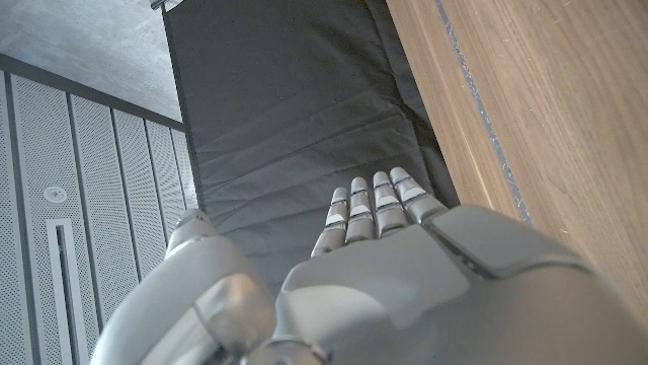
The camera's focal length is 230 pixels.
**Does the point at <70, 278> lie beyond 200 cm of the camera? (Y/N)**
N

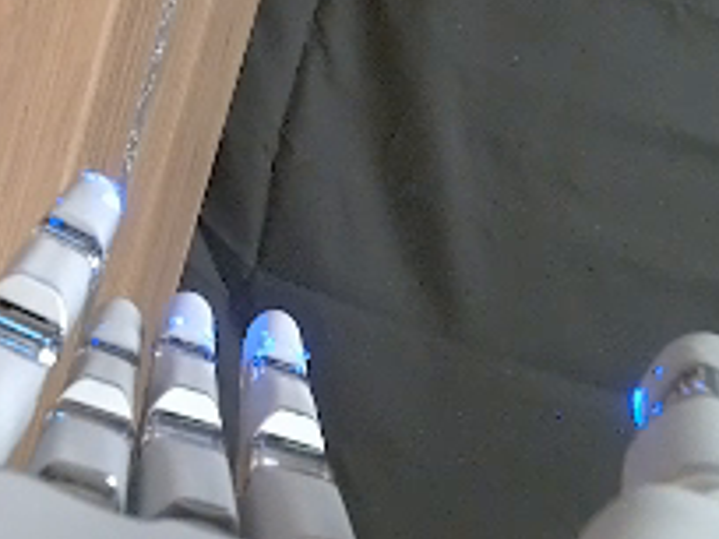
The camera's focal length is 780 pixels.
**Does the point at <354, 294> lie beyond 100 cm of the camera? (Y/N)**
N

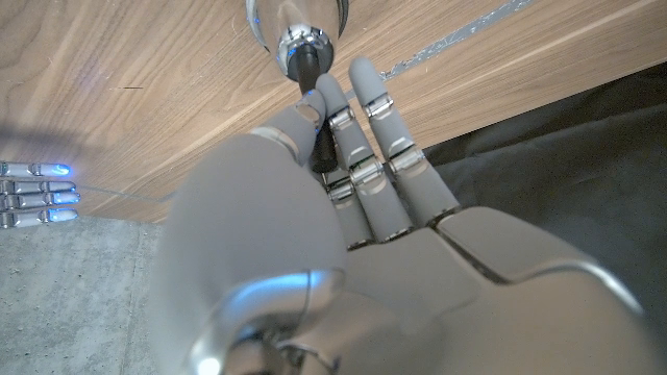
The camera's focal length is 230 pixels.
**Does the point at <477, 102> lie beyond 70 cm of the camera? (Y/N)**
N

